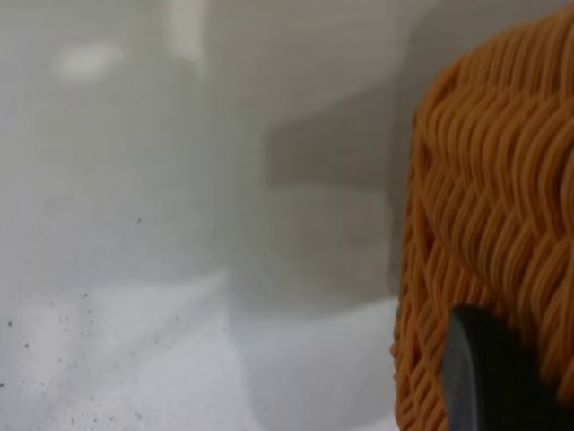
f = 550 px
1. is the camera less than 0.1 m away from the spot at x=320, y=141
no
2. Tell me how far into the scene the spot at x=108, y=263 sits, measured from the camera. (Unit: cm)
18 cm
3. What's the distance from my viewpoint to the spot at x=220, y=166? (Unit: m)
0.19 m
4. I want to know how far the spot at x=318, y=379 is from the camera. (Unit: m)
0.24 m
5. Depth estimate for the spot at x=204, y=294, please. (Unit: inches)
8 in
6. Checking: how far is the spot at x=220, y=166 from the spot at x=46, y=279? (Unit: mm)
66 mm
